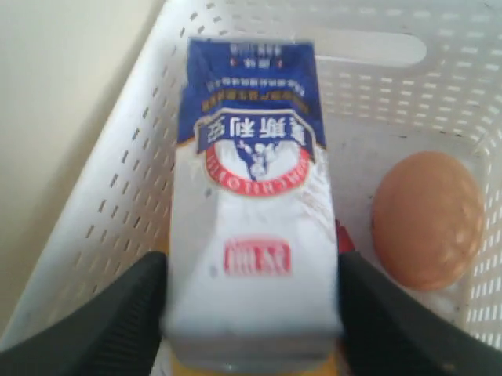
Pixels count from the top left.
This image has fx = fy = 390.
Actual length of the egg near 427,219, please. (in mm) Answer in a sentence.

The physical length of the egg near 427,219 comes to roughly 57 mm.

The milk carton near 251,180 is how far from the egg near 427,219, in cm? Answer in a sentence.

Going straight from the egg near 427,219 to the milk carton near 251,180 covers 8.0 cm.

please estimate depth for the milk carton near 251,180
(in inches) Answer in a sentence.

The milk carton near 251,180 is at a depth of 4.2 in.

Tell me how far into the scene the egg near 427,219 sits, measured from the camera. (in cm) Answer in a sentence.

The z-distance from the camera to the egg near 427,219 is 14.7 cm.

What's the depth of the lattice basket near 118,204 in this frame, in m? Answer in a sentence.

The camera sees the lattice basket near 118,204 at a depth of 0.149 m.

